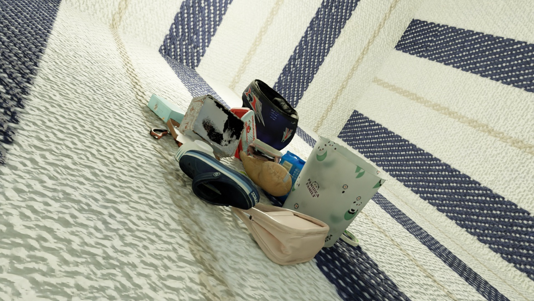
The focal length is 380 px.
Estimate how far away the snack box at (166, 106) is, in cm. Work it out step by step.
Edges: (148, 101), (182, 120)
Real span ≈ 13.3 cm
Apparent span = sqrt((182 - 148)^2 + (120 - 101)^2) = 39 px
Distance = focal length * real span / apparent span = 380 * 13.3 / 39 = 129.6 cm
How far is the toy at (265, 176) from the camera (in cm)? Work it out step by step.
Edges: (239, 154), (290, 189)
Real span ≈ 18.8 cm
Apparent span = sqrt((290 - 239)^2 + (189 - 154)^2) = 62 px
Distance = focal length * real span / apparent span = 380 * 18.8 / 62 = 115.2 cm
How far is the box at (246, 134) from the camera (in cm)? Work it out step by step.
Edges: (234, 107), (239, 159)
Real span ≈ 17.7 cm
Apparent span = sqrt((239 - 234)^2 + (159 - 107)^2) = 52 px
Distance = focal length * real span / apparent span = 380 * 17.7 / 52 = 129.3 cm
